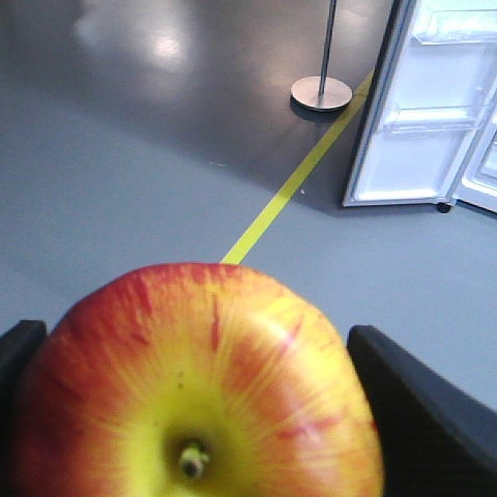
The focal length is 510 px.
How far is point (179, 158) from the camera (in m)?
2.05
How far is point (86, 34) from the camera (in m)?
2.85
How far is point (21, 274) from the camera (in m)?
1.63
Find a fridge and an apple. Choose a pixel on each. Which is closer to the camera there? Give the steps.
Fridge: pixel (445, 137), depth ≈ 157.5 cm
Apple: pixel (193, 380), depth ≈ 8.8 cm
Comparison: 8.8 < 157.5
Closer to the camera: apple
